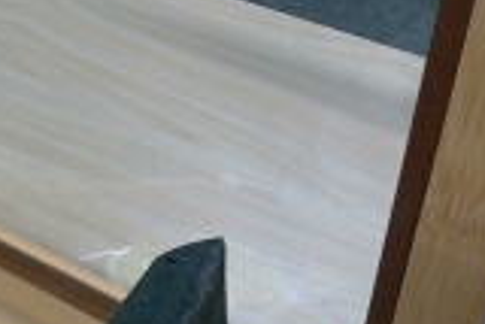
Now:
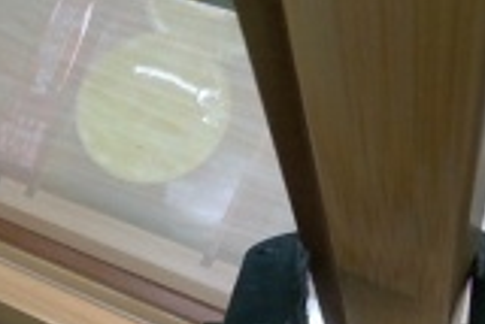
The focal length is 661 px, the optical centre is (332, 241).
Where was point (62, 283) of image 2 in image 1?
out of view
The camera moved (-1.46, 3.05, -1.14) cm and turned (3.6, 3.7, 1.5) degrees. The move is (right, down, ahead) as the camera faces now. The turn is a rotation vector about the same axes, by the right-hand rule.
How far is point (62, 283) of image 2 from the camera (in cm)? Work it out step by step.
In image 1: out of view, so can't triangulate
Depth ≈ 20.4 cm
